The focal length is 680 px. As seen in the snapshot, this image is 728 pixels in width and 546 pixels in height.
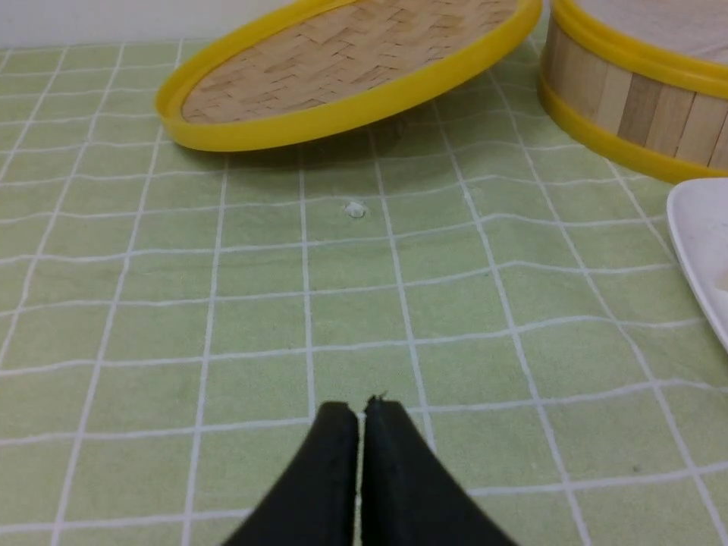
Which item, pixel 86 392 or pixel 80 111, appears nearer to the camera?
pixel 86 392

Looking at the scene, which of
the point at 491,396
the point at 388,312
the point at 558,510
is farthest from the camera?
the point at 388,312

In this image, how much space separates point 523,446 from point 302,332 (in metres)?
0.113

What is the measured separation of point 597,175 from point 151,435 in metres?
0.297

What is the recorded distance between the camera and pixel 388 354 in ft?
1.032

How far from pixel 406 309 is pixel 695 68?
0.672ft

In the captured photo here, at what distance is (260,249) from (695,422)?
0.736 ft

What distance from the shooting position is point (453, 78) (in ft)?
1.191

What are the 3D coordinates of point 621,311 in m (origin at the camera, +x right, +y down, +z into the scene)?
(0.124, 0.018, 0.333)

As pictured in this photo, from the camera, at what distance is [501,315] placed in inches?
13.04

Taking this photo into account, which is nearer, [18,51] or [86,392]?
[86,392]

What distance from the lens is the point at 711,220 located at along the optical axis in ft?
1.193

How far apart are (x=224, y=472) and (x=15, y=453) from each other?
87mm

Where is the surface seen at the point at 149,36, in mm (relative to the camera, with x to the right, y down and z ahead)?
(-182, -201, 581)

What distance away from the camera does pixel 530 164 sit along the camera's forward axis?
1.411 ft

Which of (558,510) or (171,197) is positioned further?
(171,197)

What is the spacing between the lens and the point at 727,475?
26.5 centimetres

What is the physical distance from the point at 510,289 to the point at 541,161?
12.6cm

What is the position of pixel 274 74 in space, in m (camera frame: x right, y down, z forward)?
(-0.068, -0.149, 0.516)

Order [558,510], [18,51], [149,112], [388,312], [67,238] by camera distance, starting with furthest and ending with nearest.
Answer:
[18,51], [149,112], [67,238], [388,312], [558,510]

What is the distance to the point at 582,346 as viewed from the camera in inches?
12.37

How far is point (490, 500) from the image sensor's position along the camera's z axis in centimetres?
25.9

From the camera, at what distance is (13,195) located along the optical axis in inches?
16.33
